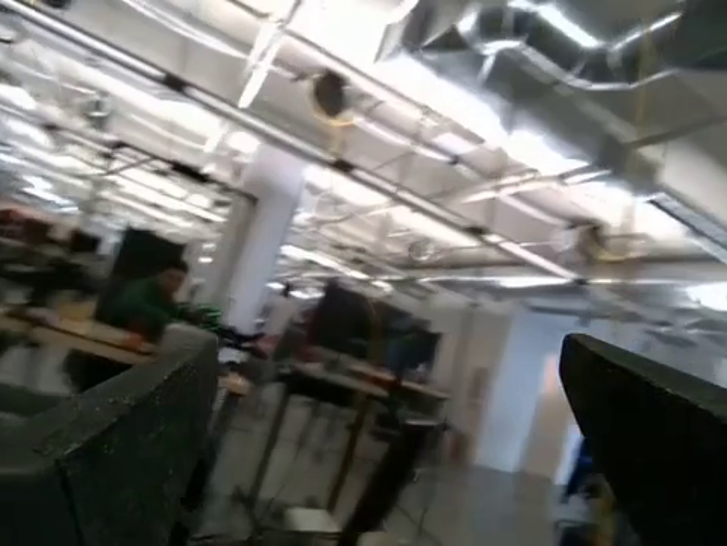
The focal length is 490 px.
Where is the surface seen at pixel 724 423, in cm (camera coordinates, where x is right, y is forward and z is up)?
(5.1, 6.9, -2.1)

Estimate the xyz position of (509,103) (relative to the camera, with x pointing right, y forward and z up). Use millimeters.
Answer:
(821, 2773, 949)

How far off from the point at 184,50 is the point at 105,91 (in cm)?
109.7

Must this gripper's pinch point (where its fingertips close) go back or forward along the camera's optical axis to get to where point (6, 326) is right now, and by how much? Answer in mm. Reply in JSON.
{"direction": "forward", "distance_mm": 1858}

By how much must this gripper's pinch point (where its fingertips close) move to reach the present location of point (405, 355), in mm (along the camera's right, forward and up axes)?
(225, 2663, -446)

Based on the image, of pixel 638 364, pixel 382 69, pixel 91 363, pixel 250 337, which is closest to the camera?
pixel 638 364

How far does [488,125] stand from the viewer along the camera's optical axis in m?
3.037

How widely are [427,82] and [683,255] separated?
286.9cm

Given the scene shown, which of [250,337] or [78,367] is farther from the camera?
[250,337]

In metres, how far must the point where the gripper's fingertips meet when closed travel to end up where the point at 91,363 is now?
2.523

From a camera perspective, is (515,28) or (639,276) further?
(639,276)

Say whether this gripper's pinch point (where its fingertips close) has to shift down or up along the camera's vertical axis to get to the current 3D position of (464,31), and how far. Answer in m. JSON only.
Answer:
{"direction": "up", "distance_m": 1.179}

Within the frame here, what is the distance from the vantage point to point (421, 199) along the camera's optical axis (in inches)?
157.45

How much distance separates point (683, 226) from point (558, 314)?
228.9cm

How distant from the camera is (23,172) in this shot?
171.29 inches

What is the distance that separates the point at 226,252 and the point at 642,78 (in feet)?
8.761

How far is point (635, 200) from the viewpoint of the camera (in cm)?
330.8

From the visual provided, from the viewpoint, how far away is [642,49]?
2.233 meters

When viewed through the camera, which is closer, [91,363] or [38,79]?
[91,363]

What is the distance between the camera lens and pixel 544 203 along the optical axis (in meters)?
4.394

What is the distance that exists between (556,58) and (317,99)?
1776 mm

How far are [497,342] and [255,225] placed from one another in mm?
3104

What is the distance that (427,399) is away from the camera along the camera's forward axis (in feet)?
16.868

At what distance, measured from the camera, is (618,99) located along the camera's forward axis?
9.149 feet

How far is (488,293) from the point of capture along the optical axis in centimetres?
549.2

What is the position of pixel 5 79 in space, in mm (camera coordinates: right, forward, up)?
(-3173, 4249, 1710)

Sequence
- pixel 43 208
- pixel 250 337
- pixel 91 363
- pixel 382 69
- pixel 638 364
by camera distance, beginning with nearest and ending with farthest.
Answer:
pixel 638 364 < pixel 91 363 < pixel 250 337 < pixel 382 69 < pixel 43 208
